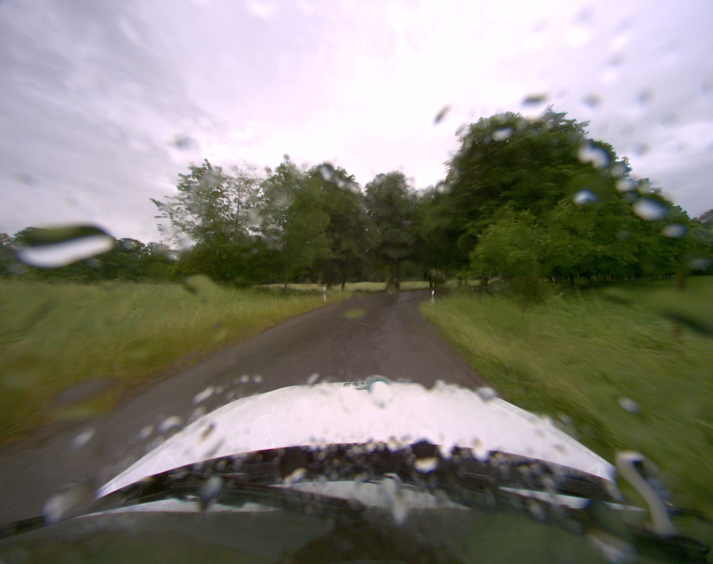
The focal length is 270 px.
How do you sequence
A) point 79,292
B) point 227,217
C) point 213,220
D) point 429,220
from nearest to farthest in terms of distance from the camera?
point 79,292 → point 213,220 → point 227,217 → point 429,220

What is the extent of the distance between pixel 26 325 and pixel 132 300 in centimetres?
306

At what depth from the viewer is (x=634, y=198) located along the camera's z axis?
92.8 ft

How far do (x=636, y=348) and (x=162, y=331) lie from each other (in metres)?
8.15

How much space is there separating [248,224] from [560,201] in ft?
53.7

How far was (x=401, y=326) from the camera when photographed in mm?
9234

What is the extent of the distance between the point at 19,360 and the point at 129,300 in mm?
4306

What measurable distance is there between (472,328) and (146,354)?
6.85 metres

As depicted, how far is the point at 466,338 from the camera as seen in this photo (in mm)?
5811

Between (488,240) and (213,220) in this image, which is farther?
(213,220)

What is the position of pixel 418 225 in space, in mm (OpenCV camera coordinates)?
(8223, -7763, 38459)

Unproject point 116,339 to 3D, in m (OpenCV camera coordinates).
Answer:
(-4.37, 1.03, 4.75)

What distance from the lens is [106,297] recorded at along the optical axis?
20.8 ft

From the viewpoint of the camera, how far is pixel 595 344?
3.90m

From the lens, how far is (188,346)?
18.7 feet

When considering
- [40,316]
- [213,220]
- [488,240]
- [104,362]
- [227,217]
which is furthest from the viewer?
[227,217]

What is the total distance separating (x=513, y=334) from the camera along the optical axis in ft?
21.5

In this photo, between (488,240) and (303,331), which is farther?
(488,240)

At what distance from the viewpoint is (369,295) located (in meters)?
26.1

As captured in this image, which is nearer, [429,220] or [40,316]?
[40,316]

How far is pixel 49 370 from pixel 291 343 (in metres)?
3.92

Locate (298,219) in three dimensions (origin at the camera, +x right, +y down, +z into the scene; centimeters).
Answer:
(-380, -358, 1600)

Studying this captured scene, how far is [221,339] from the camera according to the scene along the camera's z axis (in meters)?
6.75
